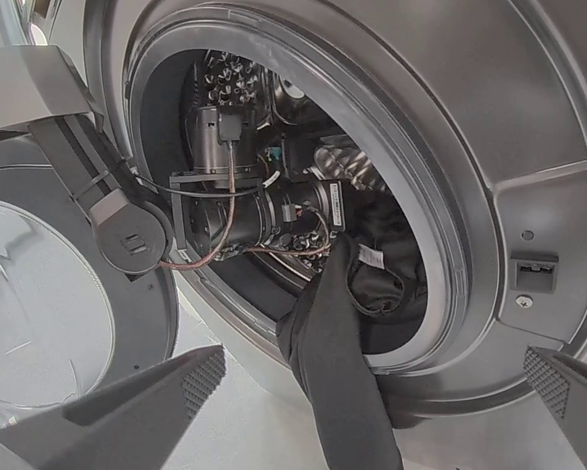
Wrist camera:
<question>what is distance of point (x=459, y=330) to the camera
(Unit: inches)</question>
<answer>7</answer>
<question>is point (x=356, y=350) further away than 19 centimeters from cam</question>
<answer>Yes</answer>
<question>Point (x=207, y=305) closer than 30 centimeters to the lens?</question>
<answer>No</answer>
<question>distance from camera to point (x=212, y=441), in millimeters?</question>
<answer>633</answer>
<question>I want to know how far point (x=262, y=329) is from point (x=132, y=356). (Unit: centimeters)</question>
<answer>19</answer>
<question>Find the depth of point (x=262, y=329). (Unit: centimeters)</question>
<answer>40</answer>
